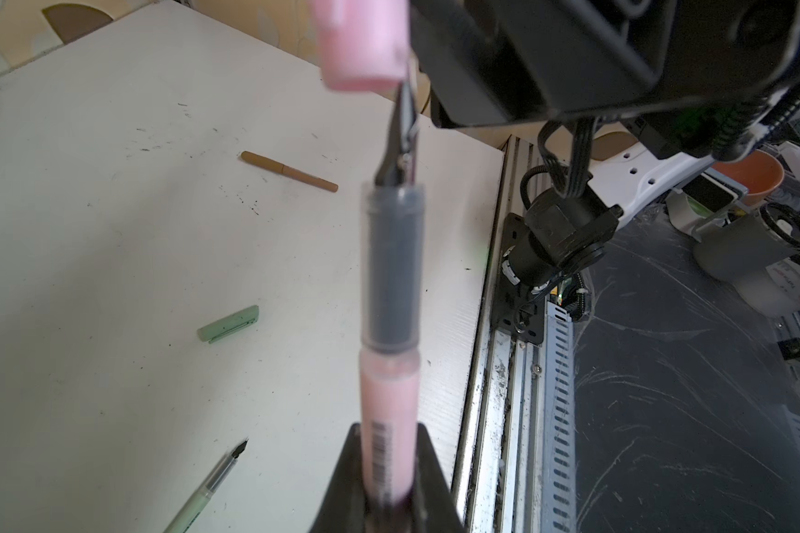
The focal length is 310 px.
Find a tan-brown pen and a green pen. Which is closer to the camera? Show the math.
Tan-brown pen: pixel (270, 165), depth ≈ 43.5 cm
Green pen: pixel (197, 503), depth ≈ 25.1 cm
Compare the depths: 25.1 < 43.5
Closer to the camera: green pen
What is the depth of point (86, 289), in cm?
31.2
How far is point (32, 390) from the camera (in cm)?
26.5
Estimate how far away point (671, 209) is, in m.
0.60
